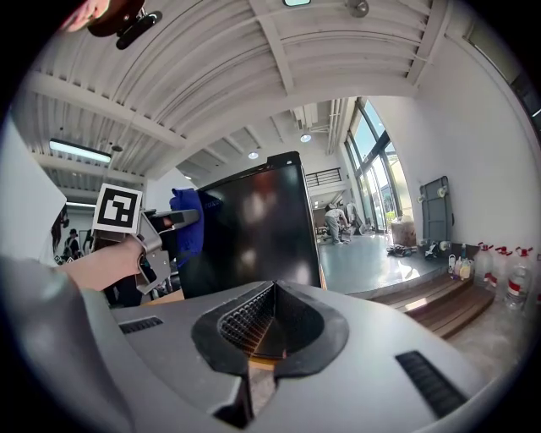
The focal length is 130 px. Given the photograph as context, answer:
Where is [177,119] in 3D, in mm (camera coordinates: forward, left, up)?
(1396, 1488, 1508)

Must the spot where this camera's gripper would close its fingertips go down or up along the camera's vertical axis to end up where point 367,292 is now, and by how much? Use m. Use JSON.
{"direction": "down", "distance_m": 0.759}

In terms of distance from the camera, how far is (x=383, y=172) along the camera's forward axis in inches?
124.11

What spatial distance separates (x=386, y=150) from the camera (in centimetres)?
271.9

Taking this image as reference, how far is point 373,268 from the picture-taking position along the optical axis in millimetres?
1639

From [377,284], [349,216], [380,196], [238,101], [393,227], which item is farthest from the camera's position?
[349,216]

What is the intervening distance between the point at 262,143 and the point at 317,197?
4.155 m

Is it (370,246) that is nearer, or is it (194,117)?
(194,117)

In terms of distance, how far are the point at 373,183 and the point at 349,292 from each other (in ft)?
14.426

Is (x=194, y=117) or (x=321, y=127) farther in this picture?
(x=321, y=127)

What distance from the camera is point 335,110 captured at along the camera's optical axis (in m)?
3.865

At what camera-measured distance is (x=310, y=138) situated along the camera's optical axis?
586.5cm

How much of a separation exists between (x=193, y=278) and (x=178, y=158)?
2.638m

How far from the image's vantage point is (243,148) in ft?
22.242

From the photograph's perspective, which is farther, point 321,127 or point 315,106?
point 321,127

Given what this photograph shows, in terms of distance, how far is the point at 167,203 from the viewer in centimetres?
284.1

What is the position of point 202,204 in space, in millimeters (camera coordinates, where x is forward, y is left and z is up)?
(286, 174, 33)

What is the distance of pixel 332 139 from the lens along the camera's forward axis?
5.465 meters

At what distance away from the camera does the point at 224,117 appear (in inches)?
60.42

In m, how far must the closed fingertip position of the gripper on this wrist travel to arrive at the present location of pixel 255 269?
0.156

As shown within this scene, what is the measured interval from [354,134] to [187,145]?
603.9 centimetres

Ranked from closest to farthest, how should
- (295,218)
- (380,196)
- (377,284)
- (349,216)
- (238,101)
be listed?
(295,218) → (377,284) → (238,101) → (380,196) → (349,216)

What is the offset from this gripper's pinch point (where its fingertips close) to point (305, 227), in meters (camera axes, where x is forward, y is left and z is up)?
(0.122, -0.064, 0.035)

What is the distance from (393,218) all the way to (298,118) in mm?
5052

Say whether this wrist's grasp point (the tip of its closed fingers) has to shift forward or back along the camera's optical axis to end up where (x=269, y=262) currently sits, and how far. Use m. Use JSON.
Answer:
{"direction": "forward", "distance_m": 0.137}

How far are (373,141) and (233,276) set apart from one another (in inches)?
201.03

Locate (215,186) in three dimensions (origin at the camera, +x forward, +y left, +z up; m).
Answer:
(0.275, 0.135, 0.072)
